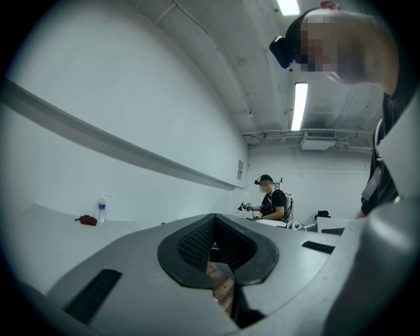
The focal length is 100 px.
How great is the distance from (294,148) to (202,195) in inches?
111.00

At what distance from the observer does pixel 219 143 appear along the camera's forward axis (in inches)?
60.30

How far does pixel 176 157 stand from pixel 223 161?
923mm

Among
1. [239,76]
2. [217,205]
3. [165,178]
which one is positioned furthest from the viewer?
[217,205]

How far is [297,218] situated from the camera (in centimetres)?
186.0

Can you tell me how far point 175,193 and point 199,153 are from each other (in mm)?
535

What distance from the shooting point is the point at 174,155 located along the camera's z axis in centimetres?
87.7

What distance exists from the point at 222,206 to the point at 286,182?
1.842 m

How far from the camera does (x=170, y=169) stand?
3.254ft

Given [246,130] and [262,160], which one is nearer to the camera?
[246,130]

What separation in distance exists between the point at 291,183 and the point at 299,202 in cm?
53.5

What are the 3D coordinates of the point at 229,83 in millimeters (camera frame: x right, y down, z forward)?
(303, -1321, 1281)

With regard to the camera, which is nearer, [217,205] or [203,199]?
[203,199]

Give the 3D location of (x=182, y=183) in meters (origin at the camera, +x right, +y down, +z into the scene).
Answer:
(-0.334, 0.198, 1.120)

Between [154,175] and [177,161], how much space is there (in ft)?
0.857

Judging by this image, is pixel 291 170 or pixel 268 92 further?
pixel 291 170

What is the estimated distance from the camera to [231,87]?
134.8cm

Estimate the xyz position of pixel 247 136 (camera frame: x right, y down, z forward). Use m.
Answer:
(0.972, -0.814, 2.514)

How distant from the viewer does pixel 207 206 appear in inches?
60.17

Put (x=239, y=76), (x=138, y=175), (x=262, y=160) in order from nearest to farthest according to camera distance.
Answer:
(x=138, y=175) < (x=239, y=76) < (x=262, y=160)

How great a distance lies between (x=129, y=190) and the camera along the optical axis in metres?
0.672

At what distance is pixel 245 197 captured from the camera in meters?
2.735

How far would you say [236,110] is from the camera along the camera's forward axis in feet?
5.952
